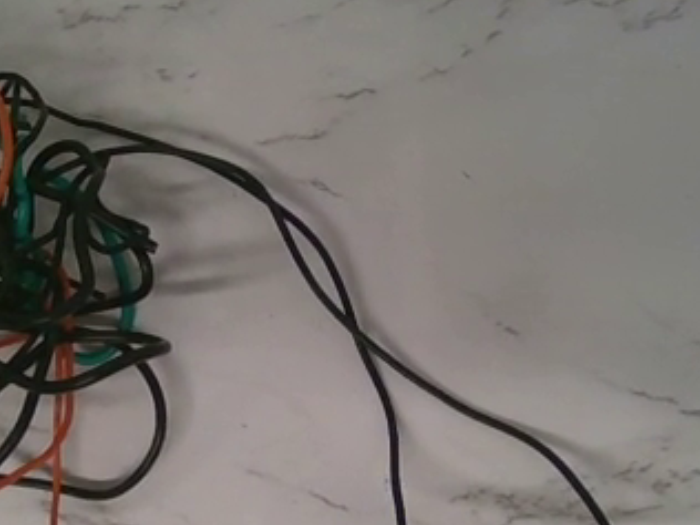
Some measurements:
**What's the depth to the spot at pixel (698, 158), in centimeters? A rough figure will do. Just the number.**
18

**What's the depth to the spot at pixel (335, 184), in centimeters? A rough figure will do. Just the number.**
20

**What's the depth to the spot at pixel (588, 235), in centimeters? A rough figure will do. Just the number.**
18

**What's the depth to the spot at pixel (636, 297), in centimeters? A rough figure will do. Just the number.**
18

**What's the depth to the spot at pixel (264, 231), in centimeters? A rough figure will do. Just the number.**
20

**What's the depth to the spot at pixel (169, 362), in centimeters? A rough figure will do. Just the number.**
21

